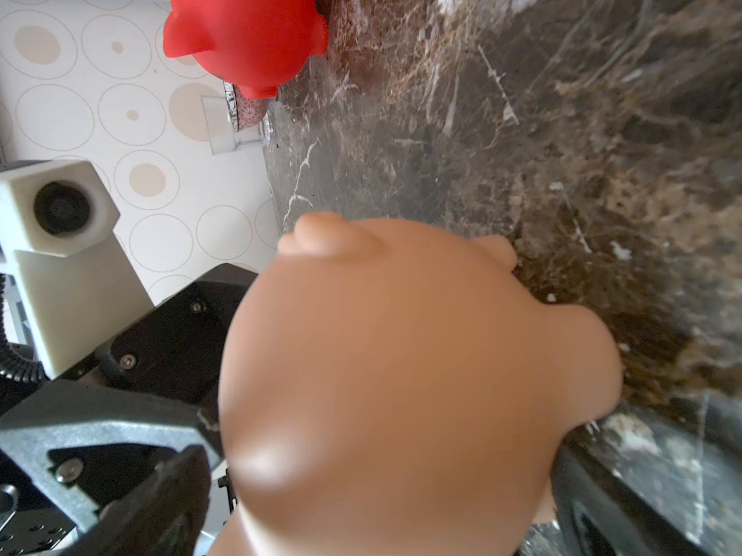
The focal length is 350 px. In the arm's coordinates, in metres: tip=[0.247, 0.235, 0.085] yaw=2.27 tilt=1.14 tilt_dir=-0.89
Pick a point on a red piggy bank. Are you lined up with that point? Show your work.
Red piggy bank: pixel (244, 18)
Where the gripper would land, going straight down: (570, 378)
Gap right in the picture ≈ -0.224 m
Gap up in the picture ≈ 0.125 m
Picture right, in the arm's axes = (cos(yaw), sin(yaw)) = (cos(2.27), sin(2.27)) = (-0.644, 0.765)
Picture up, in the arm's axes = (-sin(yaw), cos(yaw)) = (-0.765, -0.644)
Move = gap right × picture right + gap up × picture up = -0.224 × (-0.644, 0.765) + 0.125 × (-0.765, -0.644) = (0.049, -0.252) m
Goal = tip + move = (0.247, 0.235) + (0.049, -0.252) = (0.296, -0.017) m
Length of the move = √(0.049² + (-0.252)²) = 0.257 m
Lined up (within 0.02 m)? 0.257 ≥ 0.02, so no
